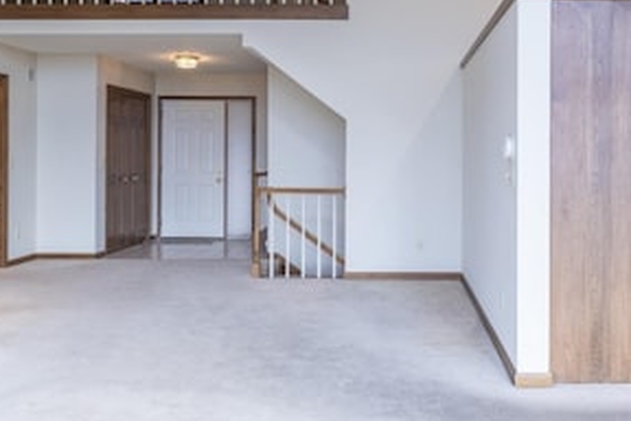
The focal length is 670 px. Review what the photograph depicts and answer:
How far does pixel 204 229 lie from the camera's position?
993 cm

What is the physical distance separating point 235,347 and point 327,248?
9.59 feet

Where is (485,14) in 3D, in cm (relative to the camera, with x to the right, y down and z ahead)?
(164, -189, 614)

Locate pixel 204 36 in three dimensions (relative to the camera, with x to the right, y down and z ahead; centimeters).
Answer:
(-104, -169, 653)

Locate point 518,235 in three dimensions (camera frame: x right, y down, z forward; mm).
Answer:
(1072, 130, 3411)

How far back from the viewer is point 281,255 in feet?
24.4

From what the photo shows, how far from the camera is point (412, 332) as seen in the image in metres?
4.60

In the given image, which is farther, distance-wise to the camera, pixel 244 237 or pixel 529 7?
pixel 244 237

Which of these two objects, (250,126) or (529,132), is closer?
(529,132)

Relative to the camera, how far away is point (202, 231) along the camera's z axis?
391 inches

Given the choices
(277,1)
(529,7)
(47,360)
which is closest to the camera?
(529,7)

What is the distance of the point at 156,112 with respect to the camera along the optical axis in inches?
383

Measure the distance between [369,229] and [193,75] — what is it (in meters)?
4.32

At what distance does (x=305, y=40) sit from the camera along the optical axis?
6.37 meters

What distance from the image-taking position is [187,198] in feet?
32.5

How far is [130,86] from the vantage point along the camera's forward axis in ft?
29.2

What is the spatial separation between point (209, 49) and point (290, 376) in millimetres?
4469

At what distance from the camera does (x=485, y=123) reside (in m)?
4.58

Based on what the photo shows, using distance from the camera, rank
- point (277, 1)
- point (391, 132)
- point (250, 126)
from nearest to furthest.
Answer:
1. point (391, 132)
2. point (277, 1)
3. point (250, 126)

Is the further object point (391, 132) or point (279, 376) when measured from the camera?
point (391, 132)

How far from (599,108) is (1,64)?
20.7 feet

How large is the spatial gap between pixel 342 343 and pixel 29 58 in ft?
18.2

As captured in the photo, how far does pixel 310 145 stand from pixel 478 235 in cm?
272
